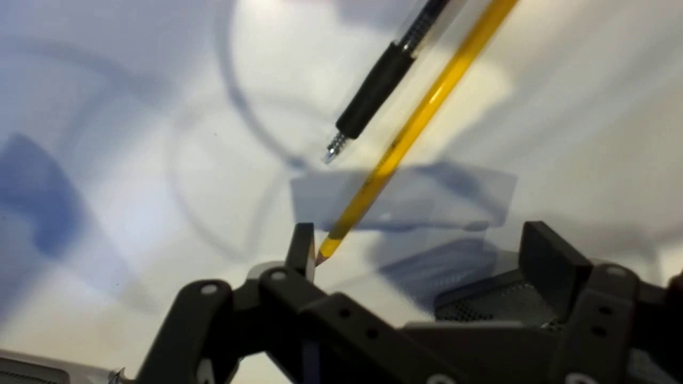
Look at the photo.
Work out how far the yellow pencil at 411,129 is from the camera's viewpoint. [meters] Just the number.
0.16

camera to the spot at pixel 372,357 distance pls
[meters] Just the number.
0.08

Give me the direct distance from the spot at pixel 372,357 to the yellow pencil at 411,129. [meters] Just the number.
0.11

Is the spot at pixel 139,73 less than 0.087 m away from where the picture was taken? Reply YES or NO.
NO.

